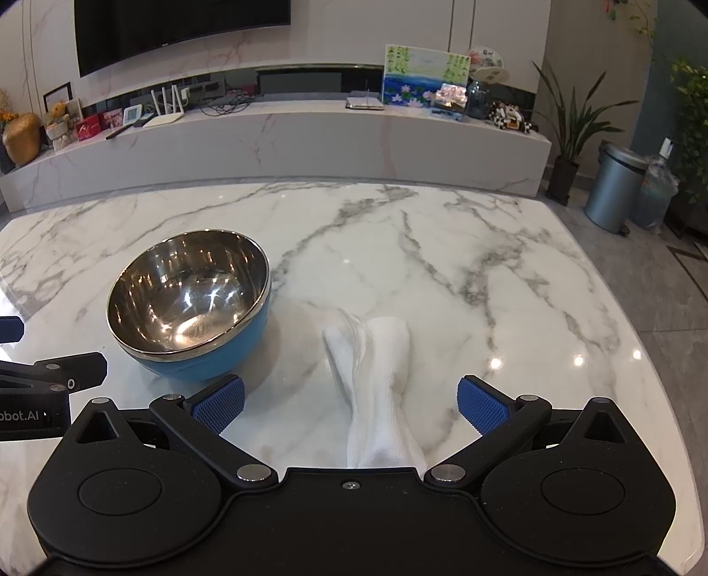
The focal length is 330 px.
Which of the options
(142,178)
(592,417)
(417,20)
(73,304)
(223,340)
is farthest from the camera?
(142,178)

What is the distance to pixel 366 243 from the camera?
371 millimetres

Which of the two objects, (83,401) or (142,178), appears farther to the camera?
(142,178)

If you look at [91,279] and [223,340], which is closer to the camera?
[223,340]

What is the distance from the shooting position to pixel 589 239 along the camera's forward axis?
1183mm

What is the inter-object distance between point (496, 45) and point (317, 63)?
2.755 ft

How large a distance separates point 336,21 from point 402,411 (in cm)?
154.0

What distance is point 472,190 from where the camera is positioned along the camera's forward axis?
1.377 metres

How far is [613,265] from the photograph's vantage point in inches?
42.00

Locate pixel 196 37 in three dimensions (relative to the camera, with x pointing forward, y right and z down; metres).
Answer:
(1.012, -0.690, -1.162)

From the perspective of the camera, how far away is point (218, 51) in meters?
1.135

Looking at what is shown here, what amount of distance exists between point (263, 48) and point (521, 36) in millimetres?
1204

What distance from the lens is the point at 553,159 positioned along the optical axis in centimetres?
136.5

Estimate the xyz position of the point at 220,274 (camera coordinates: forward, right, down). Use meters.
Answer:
(0.266, -0.111, -0.021)

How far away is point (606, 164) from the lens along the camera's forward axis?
1.133 meters

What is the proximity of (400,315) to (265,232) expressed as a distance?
0.632 ft

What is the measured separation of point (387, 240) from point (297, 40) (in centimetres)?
134.8

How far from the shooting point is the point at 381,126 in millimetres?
1216

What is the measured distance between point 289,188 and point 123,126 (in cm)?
155.9

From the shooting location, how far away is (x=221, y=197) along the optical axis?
445mm

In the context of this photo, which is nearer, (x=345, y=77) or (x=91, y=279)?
(x=91, y=279)

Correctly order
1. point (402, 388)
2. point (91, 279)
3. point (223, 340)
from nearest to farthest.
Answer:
point (223, 340)
point (402, 388)
point (91, 279)

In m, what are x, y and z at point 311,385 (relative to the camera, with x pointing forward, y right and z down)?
(0.243, -0.030, 0.065)
